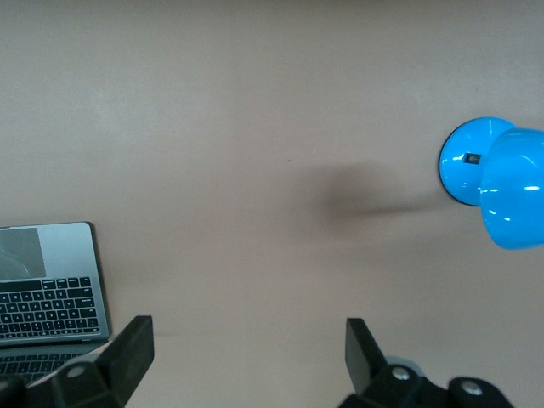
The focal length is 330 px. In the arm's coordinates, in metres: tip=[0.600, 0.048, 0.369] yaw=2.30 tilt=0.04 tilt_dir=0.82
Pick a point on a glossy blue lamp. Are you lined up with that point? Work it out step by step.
Glossy blue lamp: pixel (497, 178)
Where the gripper would land: (264, 206)
Gap right in the image ≈ 0.214 m
Gap up in the image ≈ 0.061 m
Image right, in the arm's axes = (cos(yaw), sin(yaw)) = (cos(2.30), sin(2.30)) = (-0.666, 0.746)
Image up, in the arm's axes = (-sin(yaw), cos(yaw)) = (-0.746, -0.666)
Move = gap right * image right + gap up * image up = 0.214 * (-0.666, 0.746) + 0.061 * (-0.746, -0.666) = (-0.188, 0.119) m
New position = tip + move = (0.600, 0.048) + (-0.188, 0.119) = (0.412, 0.167) m
Length of the move = sqrt((-0.188)^2 + 0.119^2) = 0.222 m
Lined up (within 0.02 m)? 0.222 >= 0.02, so no
